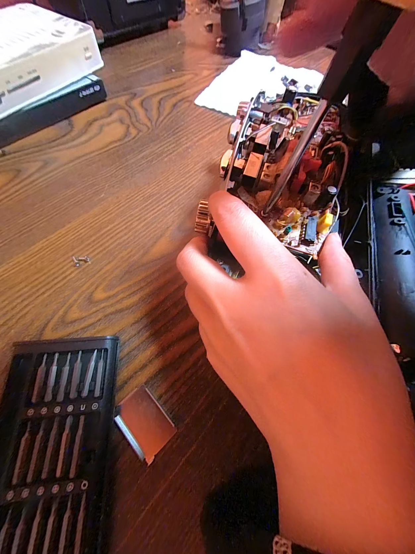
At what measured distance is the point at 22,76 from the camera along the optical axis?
0.683 ft

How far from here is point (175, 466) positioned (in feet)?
0.396

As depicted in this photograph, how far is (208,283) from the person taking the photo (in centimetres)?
9.3

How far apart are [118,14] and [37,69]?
223mm

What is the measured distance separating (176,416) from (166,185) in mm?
209

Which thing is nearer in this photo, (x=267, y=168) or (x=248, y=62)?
(x=267, y=168)

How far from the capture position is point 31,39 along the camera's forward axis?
0.223 metres

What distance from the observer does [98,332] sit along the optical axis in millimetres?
151

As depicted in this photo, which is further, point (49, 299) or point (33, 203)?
point (33, 203)

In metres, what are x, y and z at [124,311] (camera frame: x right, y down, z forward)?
(-0.065, 0.027, 0.159)

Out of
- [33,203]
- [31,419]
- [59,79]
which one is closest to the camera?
[31,419]

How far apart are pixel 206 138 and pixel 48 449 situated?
317 millimetres

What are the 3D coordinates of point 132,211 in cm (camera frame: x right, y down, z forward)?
(-7.4, -6.4, 20.2)

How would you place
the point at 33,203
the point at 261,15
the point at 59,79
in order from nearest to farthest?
the point at 33,203 < the point at 59,79 < the point at 261,15

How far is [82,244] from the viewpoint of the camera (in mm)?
182

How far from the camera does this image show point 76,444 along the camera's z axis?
114 mm

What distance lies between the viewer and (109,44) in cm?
34.1

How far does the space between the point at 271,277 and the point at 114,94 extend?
358 mm

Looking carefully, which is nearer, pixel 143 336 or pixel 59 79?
pixel 143 336

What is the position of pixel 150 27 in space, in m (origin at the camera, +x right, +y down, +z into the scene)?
(-0.099, -0.435, 0.358)

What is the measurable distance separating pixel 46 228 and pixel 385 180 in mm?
319

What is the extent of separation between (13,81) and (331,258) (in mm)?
333

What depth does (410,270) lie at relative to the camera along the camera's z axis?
0.142m
